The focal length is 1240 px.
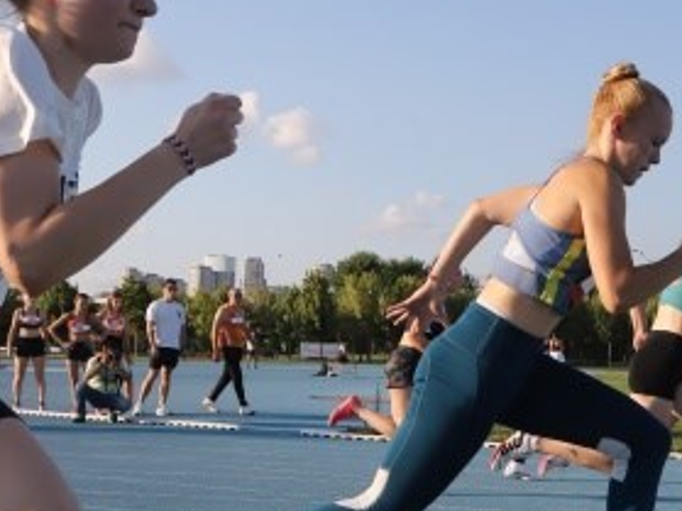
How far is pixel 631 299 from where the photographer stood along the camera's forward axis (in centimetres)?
385

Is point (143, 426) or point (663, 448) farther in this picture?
point (143, 426)

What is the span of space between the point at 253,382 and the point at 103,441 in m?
22.3

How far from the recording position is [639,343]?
7392 millimetres

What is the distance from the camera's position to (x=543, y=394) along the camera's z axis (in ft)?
13.5

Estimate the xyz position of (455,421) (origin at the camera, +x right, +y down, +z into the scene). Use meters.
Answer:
(0.35, 0.51, 3.75)

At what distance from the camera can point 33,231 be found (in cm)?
220

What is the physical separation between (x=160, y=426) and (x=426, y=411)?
1270cm

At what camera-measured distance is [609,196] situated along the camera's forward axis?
152 inches

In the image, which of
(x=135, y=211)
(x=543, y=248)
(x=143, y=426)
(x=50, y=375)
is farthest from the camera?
(x=50, y=375)

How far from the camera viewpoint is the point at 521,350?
12.8 ft

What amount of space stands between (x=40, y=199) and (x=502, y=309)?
6.51 feet

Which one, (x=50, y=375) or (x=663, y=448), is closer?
(x=663, y=448)

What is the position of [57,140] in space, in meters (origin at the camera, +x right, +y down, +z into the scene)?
(-0.51, -0.20, 2.32)

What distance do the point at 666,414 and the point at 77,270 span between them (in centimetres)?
565

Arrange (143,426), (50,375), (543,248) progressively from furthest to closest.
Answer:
(50,375)
(143,426)
(543,248)

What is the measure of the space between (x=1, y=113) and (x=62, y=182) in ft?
0.55

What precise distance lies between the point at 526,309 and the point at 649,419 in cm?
65

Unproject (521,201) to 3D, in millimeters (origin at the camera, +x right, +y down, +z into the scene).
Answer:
(693, -205, 4713)

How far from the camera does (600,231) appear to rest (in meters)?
3.82

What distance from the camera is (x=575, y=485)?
1032 cm

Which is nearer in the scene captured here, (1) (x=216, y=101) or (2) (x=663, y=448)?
(1) (x=216, y=101)

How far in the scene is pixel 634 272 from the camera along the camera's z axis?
3840 mm
